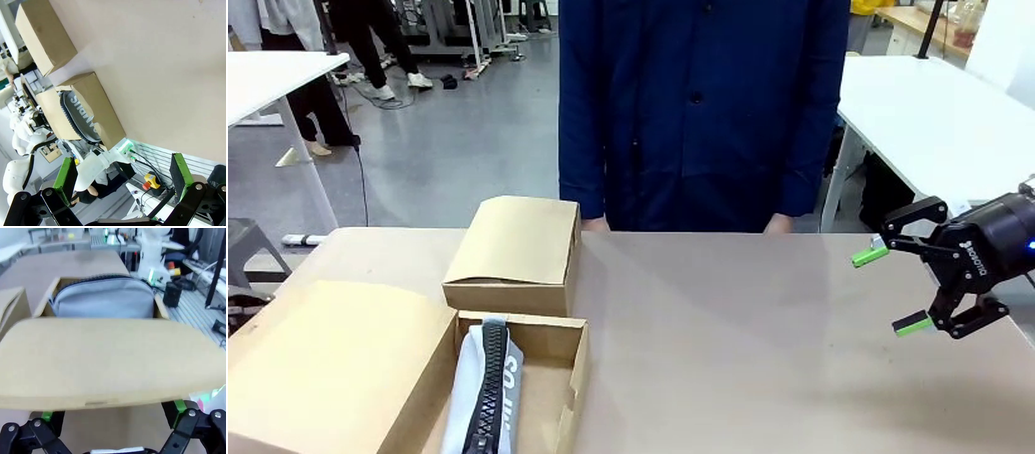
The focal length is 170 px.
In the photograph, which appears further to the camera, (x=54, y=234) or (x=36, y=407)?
(x=54, y=234)

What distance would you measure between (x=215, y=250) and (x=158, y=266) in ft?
10.198

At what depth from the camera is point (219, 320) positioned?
71.2 centimetres

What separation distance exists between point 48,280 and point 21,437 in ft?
1.961

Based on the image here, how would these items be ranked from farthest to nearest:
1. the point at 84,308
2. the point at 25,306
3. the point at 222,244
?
the point at 222,244 → the point at 25,306 → the point at 84,308

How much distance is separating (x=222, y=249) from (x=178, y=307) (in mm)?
362

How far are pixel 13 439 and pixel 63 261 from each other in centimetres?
83.1

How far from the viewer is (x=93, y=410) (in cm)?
24.9

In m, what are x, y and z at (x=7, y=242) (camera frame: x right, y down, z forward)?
(-1.781, -1.727, 2.183)

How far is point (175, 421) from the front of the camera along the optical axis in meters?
0.106

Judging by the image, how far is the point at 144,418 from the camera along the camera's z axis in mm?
244

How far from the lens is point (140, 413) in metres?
0.249

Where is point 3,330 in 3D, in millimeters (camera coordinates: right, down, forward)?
(-186, -19, 250)

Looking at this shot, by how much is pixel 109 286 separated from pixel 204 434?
0.866ft

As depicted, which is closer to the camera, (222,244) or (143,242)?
(222,244)

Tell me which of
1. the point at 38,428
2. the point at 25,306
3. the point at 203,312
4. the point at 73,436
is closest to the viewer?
the point at 38,428

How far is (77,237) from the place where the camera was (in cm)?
171.5

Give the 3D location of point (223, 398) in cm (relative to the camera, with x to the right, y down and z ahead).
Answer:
(24.9, 12.6, 31.2)

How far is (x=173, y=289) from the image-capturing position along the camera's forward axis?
2.394 ft

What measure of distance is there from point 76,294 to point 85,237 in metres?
1.877

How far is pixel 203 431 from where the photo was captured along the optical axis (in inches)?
3.45

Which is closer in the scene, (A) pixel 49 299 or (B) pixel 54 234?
(A) pixel 49 299

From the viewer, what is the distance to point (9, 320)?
0.271 m
